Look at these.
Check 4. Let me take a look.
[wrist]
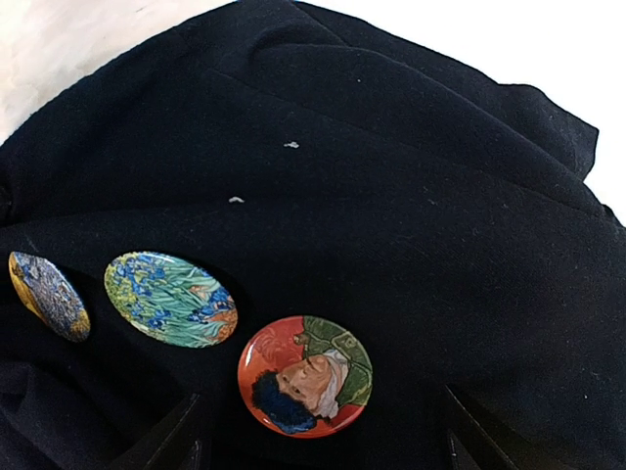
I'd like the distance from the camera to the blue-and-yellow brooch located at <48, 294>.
9.7 centimeters
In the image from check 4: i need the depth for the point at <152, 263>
9.5 centimeters
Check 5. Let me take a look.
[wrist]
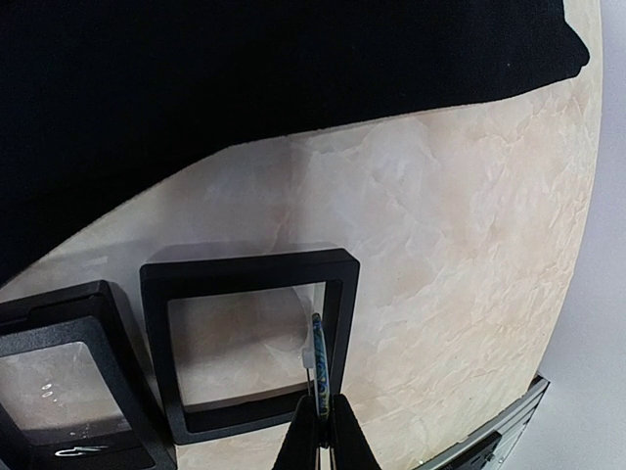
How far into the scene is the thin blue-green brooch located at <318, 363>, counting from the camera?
8.5 centimeters
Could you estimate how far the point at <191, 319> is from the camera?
9.8 centimeters
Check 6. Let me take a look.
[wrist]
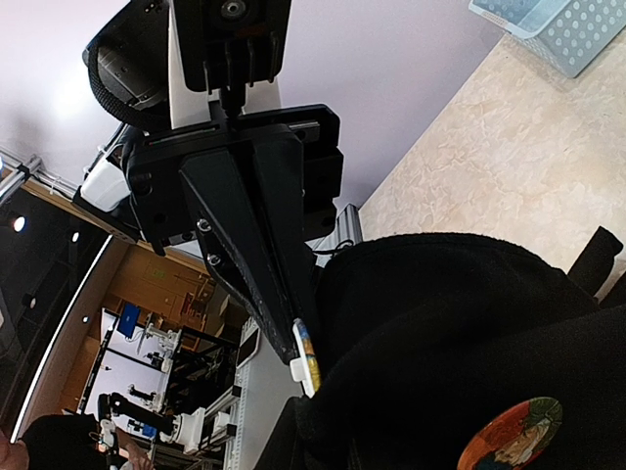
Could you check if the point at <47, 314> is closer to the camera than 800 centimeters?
yep
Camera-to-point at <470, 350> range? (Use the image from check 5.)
18.6 centimeters
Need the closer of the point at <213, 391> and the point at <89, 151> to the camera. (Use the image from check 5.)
the point at <89, 151>
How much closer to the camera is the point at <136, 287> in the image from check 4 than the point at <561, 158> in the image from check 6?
17.3 centimeters
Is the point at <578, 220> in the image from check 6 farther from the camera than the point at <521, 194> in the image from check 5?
yep
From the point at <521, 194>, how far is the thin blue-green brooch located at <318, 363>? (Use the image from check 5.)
15.1 centimeters
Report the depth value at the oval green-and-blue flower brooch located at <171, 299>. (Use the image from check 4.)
9.7 centimeters
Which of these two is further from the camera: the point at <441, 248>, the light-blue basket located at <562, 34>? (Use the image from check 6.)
the light-blue basket located at <562, 34>
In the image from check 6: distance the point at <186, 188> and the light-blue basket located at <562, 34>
37.8 centimeters
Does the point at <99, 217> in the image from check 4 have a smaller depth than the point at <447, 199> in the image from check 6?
yep
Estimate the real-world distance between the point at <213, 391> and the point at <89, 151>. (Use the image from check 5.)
9.0 centimeters
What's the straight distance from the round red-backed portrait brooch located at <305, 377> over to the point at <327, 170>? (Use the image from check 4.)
6.8 centimeters
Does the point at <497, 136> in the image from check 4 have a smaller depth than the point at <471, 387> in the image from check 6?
nope
